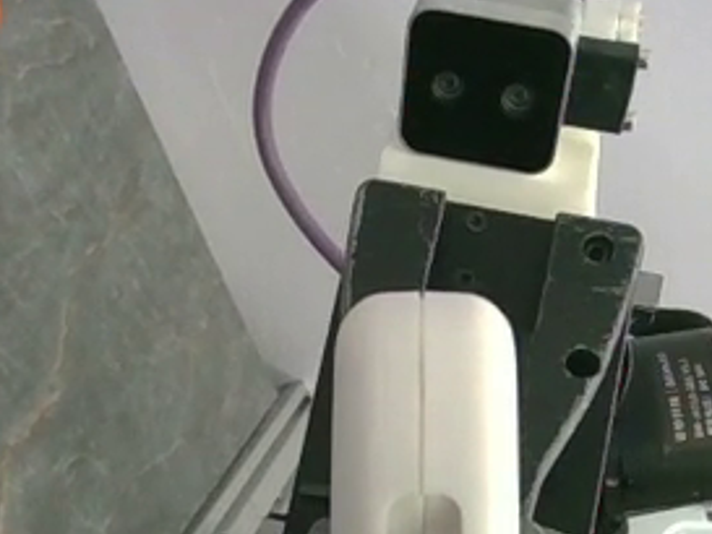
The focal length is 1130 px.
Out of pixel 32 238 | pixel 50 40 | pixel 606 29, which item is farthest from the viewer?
pixel 50 40

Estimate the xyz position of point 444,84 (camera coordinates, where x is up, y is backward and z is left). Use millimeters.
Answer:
(45, -290, -23)

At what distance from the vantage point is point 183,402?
28.41 inches

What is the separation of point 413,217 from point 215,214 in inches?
22.56

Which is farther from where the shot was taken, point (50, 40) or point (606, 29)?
point (50, 40)

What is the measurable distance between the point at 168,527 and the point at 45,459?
0.361 ft

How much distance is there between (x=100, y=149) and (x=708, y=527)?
0.457 m

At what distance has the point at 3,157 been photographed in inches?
25.03

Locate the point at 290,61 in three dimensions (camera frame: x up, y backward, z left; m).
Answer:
(0.139, -0.800, 0.043)

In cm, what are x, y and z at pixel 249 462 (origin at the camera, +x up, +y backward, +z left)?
(-13.6, -77.7, 7.3)

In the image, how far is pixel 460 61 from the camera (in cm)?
28.7

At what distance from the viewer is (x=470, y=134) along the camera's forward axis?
0.296 meters

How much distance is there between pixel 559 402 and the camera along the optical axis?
0.237m

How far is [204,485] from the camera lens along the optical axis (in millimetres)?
715

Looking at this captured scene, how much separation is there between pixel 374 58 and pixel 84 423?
0.323m

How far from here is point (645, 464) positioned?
0.334 meters

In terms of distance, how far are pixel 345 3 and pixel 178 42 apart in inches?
4.75

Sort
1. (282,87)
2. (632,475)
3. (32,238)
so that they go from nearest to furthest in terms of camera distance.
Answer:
1. (632,475)
2. (32,238)
3. (282,87)

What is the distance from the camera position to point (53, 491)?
0.579 metres

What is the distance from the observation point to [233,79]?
810 mm

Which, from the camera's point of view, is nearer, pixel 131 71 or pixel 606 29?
pixel 606 29

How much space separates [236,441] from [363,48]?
28.1 cm
